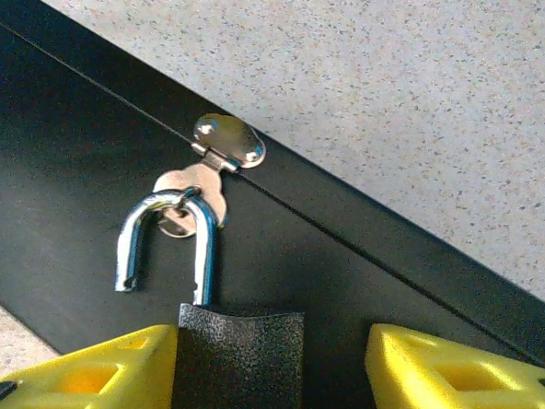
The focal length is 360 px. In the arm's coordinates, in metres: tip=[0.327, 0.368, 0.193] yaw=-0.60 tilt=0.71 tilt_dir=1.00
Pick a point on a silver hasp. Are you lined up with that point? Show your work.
Silver hasp: pixel (228, 144)
Spot straight below the gripper: (273, 343)
Error right in the picture ≈ -0.012 m
Error up in the picture ≈ 0.055 m
Picture right, in the arm's axes = (cos(yaw), sin(yaw)) = (cos(-0.60), sin(-0.60)) = (0.825, -0.565)
Picture up, in the arm's axes = (-sin(yaw), cos(yaw)) = (0.565, 0.825)
Move = error right × picture right + error up × picture up = -0.012 × (0.825, -0.565) + 0.055 × (0.565, 0.825) = (0.021, 0.052) m
Target = tip + move = (0.327, 0.368) + (0.021, 0.052) = (0.348, 0.420) m
Length of the move = √(0.021² + 0.052²) = 0.056 m
Lined up (within 0.02 m)? 0.056 ≥ 0.02, so no
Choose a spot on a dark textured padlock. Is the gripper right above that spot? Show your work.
Dark textured padlock: pixel (240, 362)
Spot straight below the gripper: (273, 343)
Error right in the picture ≈ -0.007 m
Error up in the picture ≈ -0.002 m
Picture right, in the arm's axes = (cos(yaw), sin(yaw)) = (cos(-0.60), sin(-0.60)) = (0.825, -0.565)
Picture up, in the arm's axes = (-sin(yaw), cos(yaw)) = (0.565, 0.825)
Move = error right × picture right + error up × picture up = -0.007 × (0.825, -0.565) + (-0.002) × (0.565, 0.825) = (-0.007, 0.002) m
Target = tip + move = (0.327, 0.368) + (-0.007, 0.002) = (0.320, 0.370) m
Length of the move = √((-0.007)² + 0.002²) = 0.007 m
Lined up (within 0.02 m)? 0.007 < 0.02, so yes
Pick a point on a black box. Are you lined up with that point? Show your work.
Black box: pixel (65, 169)
Spot straight below the gripper: (273, 343)
Error right in the picture ≈ -0.064 m
Error up in the picture ≈ 0.052 m
Picture right, in the arm's axes = (cos(yaw), sin(yaw)) = (cos(-0.60), sin(-0.60)) = (0.825, -0.565)
Picture up, in the arm's axes = (-sin(yaw), cos(yaw)) = (0.565, 0.825)
Move = error right × picture right + error up × picture up = -0.064 × (0.825, -0.565) + 0.052 × (0.565, 0.825) = (-0.023, 0.079) m
Target = tip + move = (0.327, 0.368) + (-0.023, 0.079) = (0.304, 0.447) m
Length of the move = √((-0.023)² + 0.079²) = 0.082 m
Lined up (within 0.02 m)? 0.082 ≥ 0.02, so no
